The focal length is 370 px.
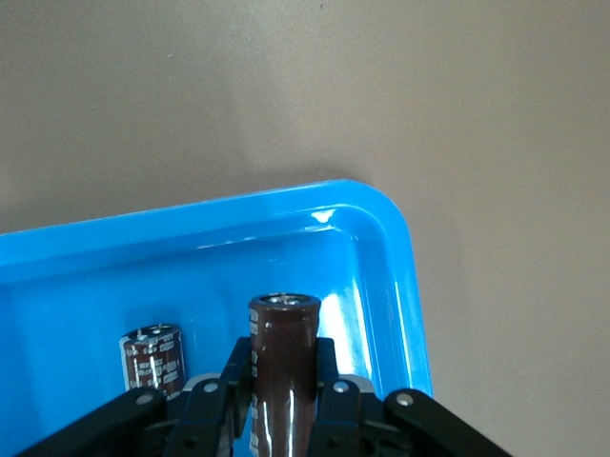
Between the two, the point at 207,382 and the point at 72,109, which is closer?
the point at 207,382

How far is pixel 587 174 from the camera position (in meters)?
0.230

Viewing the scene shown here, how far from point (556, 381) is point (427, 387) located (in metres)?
0.108

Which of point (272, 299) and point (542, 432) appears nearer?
point (272, 299)

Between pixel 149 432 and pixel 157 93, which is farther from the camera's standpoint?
pixel 157 93

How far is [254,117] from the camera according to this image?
0.208m

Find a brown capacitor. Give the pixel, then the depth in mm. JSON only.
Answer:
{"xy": [282, 367], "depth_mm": 137}

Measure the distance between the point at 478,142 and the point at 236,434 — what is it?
7.97 inches

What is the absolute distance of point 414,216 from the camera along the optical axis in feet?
0.724

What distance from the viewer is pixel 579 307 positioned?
0.772ft

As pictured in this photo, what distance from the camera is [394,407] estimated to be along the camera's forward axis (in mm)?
107

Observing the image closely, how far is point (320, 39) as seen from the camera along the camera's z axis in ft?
0.686

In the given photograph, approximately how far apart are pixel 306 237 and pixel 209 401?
11.6cm

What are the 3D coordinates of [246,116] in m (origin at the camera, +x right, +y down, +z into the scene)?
(-0.035, -0.065, 0.208)

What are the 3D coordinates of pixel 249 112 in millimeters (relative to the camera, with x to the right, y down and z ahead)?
(-33, -68, 208)

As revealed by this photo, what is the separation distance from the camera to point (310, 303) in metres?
0.145

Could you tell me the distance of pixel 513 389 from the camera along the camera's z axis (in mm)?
234

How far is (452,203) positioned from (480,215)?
20 millimetres
